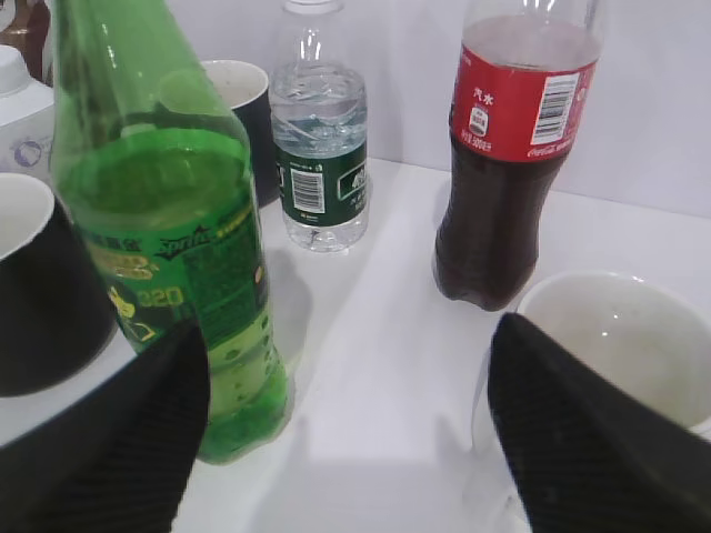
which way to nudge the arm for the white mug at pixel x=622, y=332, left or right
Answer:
right
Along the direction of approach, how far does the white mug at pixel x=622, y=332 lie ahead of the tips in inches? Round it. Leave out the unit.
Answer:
4
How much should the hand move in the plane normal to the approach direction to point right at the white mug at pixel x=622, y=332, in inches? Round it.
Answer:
right by 5, then down by 2
